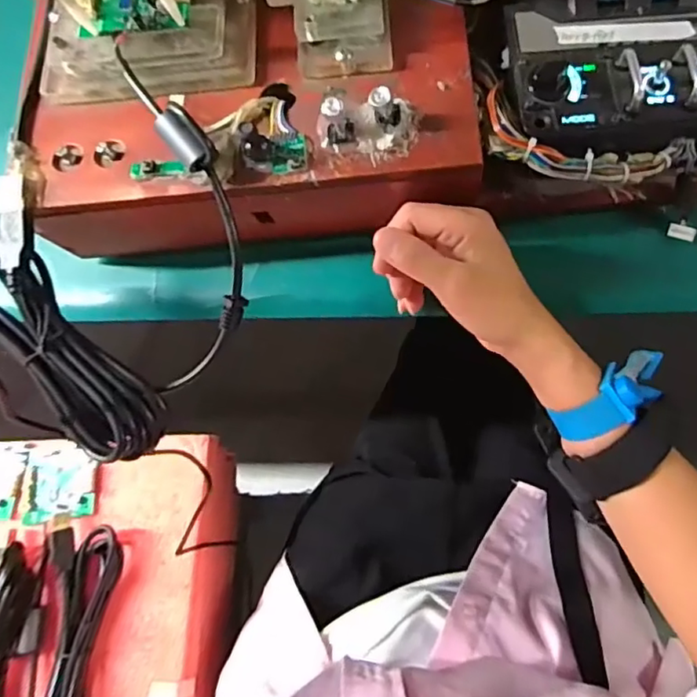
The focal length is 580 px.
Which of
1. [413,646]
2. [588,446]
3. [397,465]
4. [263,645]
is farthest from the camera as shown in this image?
[397,465]

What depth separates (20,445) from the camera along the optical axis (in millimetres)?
560

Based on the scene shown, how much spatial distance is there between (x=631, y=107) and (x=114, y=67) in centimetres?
27.5

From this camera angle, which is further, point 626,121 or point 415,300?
point 415,300

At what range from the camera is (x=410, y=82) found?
293 mm

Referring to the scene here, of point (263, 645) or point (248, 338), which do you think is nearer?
point (263, 645)

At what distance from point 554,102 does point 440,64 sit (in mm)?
66

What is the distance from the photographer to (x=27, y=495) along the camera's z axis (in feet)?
1.81

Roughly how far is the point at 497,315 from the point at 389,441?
13.74 inches

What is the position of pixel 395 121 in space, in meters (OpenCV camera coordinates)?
(0.026, -0.119, 0.284)

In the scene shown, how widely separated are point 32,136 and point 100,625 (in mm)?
369

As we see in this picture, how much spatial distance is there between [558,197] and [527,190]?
21 mm

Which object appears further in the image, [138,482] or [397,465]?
[397,465]

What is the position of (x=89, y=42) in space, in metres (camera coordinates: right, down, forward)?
(-0.131, -0.162, 0.309)

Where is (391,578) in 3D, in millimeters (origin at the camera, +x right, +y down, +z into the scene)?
(43, 182, 508)

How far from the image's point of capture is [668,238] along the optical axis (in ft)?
1.05

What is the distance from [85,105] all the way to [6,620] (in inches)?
15.17

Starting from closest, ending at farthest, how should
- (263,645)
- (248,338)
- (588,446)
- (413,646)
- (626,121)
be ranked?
(626,121), (588,446), (413,646), (263,645), (248,338)

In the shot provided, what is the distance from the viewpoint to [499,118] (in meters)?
0.28

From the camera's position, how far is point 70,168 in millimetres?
325

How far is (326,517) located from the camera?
56.4cm

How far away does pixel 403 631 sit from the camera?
1.372 ft

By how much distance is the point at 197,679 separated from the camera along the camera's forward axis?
1.709ft
